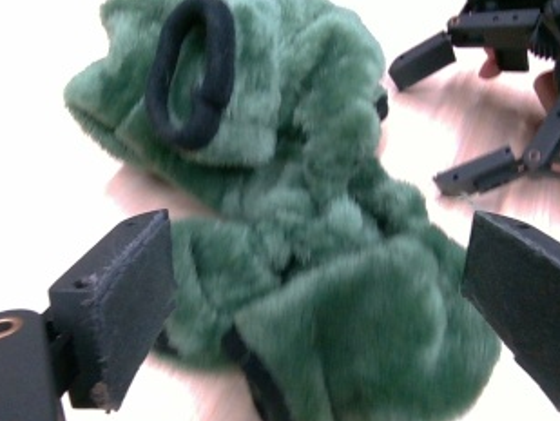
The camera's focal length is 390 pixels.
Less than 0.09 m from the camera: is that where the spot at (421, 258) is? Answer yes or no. No.
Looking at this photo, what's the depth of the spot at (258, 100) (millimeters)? It's roughly 150 mm from the lens.
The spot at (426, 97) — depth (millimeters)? Looks like 272 mm.
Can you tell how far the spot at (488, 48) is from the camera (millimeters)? Roughly 240 mm.
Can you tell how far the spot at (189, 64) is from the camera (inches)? 6 in.
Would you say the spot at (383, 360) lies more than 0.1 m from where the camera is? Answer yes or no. Yes.
